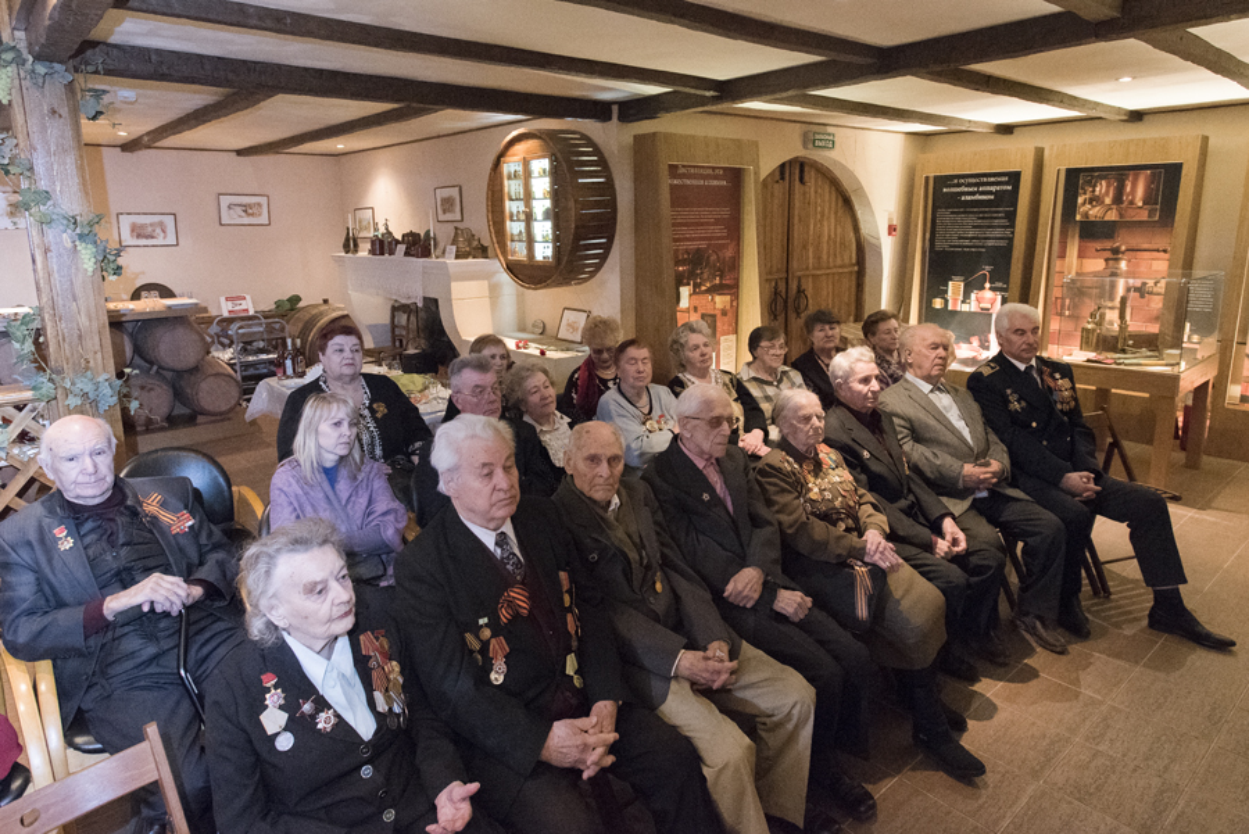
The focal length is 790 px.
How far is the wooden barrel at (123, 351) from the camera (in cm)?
648.0
